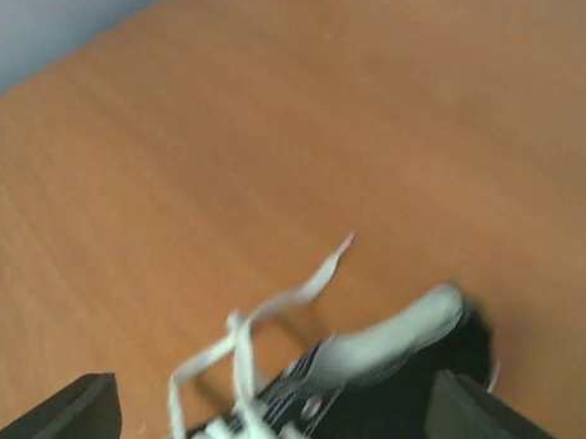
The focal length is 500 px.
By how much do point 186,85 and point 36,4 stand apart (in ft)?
0.838

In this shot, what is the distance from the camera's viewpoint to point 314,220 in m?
0.376

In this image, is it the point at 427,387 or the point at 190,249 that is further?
the point at 190,249

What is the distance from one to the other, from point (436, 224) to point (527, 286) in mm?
72

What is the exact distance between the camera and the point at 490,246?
337 millimetres

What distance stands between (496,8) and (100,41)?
447 millimetres

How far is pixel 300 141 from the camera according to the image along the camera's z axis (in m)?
0.429

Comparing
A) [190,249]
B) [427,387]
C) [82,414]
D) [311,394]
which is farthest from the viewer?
[190,249]

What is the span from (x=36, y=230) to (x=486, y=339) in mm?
368

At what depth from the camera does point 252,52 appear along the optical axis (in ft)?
1.714

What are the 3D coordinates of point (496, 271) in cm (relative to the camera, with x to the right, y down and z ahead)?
(13.1, 3.4, 32.6)

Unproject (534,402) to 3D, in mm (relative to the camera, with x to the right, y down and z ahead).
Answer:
(132, 101, 275)

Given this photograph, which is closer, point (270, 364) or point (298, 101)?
point (270, 364)

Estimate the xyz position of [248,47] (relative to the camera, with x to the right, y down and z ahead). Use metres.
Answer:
(-0.048, -0.183, 0.528)

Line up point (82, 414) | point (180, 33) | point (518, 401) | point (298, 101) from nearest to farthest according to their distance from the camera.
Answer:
point (82, 414) → point (518, 401) → point (298, 101) → point (180, 33)

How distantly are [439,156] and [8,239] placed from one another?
37.2 cm

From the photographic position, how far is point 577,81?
0.413 m

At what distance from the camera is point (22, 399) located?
32.8cm

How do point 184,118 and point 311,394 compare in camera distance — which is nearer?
point 311,394

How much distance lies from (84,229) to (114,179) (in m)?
0.057

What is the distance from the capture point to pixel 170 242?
38.8 centimetres

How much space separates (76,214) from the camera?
425 mm

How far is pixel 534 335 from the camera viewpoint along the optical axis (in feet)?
0.973
